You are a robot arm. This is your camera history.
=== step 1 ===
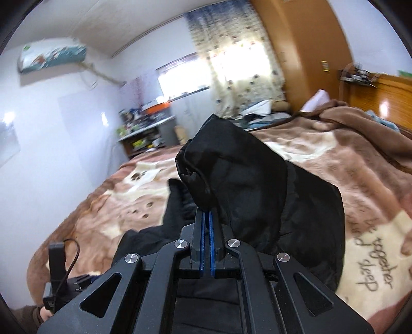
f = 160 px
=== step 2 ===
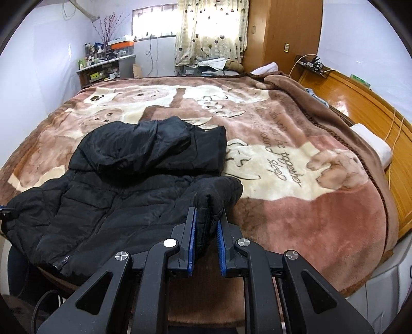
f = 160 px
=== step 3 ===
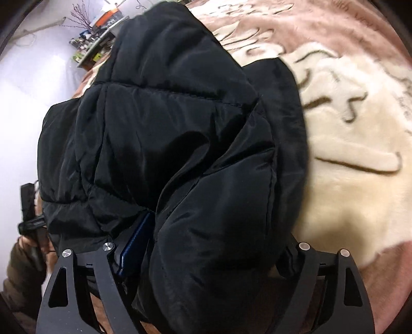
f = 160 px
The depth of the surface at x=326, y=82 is 0.4 feet.
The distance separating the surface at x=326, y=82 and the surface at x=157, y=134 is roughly 0.6 feet.
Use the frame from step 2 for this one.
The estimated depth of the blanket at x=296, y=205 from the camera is 1.2 feet.
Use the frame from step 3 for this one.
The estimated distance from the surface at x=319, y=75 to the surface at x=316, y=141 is 0.3 feet.
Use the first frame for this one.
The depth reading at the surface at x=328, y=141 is 1.9 feet.
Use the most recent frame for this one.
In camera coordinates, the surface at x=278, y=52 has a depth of 0.6 feet.
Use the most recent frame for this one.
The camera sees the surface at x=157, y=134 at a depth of 0.4 feet.
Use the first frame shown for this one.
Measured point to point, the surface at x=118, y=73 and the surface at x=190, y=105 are 4.4 feet apart.
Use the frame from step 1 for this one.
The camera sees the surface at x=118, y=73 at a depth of 6.1 feet.
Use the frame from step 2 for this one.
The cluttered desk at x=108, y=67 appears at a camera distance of 4.7 feet.
